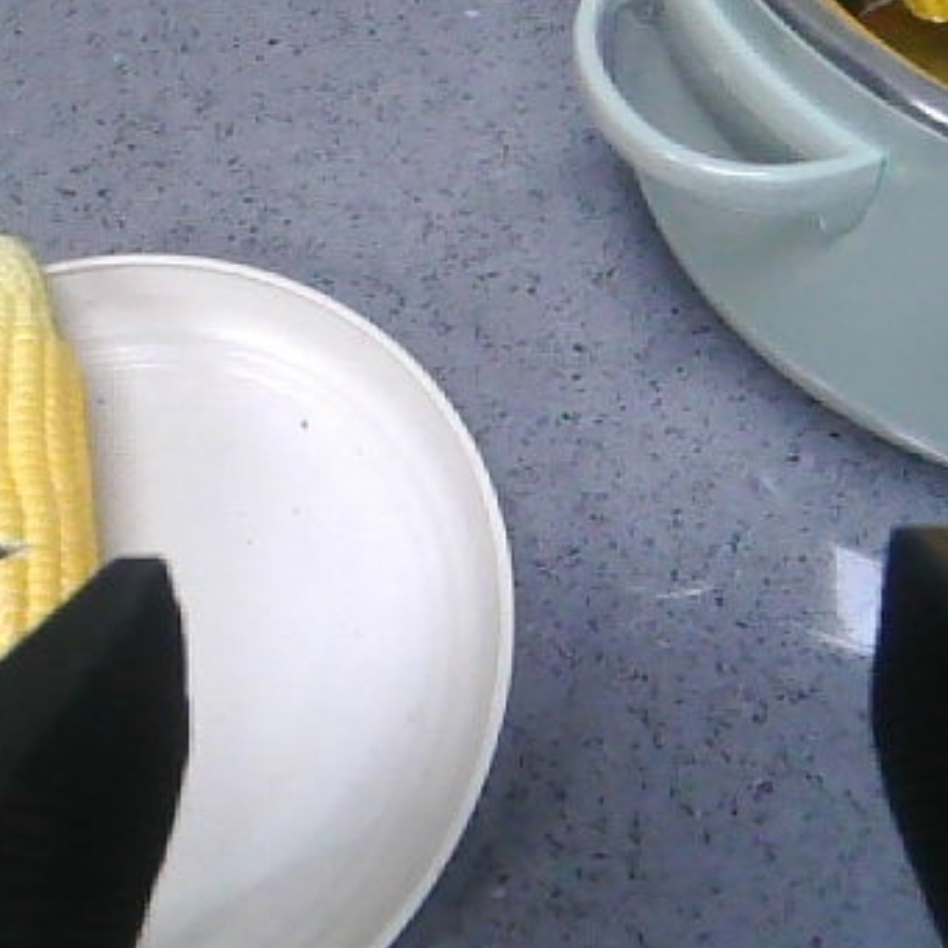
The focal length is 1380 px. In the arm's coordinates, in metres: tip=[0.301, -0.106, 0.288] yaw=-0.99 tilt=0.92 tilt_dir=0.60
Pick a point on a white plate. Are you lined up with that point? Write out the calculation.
White plate: at (276, 448)
Going straight down, the gripper lands at: (523, 924)
Gap right in the picture ≈ -0.064 m
Gap up in the picture ≈ 0.110 m
Picture right, in the arm's axes = (cos(yaw), sin(yaw)) = (cos(-0.99), sin(-0.99)) = (0.549, -0.836)
Picture up, in the arm's axes = (-sin(yaw), cos(yaw)) = (0.836, 0.549)
Move = gap right × picture right + gap up × picture up = -0.064 × (0.549, -0.836) + 0.110 × (0.836, 0.549) = (0.057, 0.114) m
New position = tip + move = (0.301, -0.106) + (0.057, 0.114) = (0.358, 0.008) m
Distance to move = √(0.057² + 0.114²) = 0.127 m
Lined up (within 0.02 m)? 0.127 ≥ 0.02, so no
